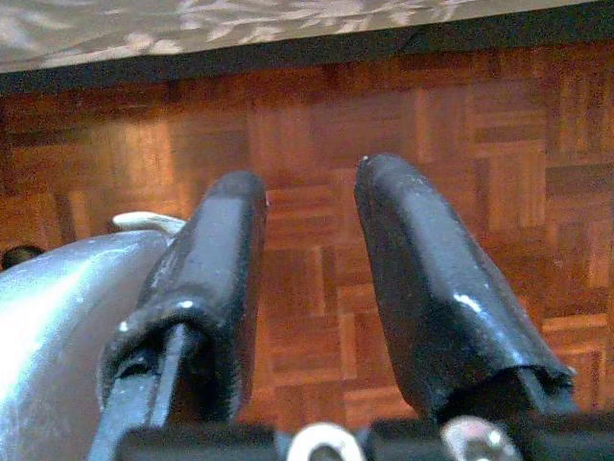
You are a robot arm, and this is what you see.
- Estimate depth: pixel 8,28. (in inches) No need to be exact. Leave out the unit.
= 14
- How far does pixel 318,245 lie from the point of view of this shot (inches)? No need to be exact. Leave out the unit.
= 29
- Which of pixel 114,41 and pixel 557,313 is at the front, depth-wise?
= pixel 114,41
- distance camera pixel 317,271
(in inches) No need to be exact. Leave out the unit.
= 30
- How far is pixel 156,109 from where the picture was taken (inches)? No need to be exact. Leave out the unit.
= 26
- distance from camera to pixel 270,145 (inches)? No need to be exact. Leave out the unit.
= 27
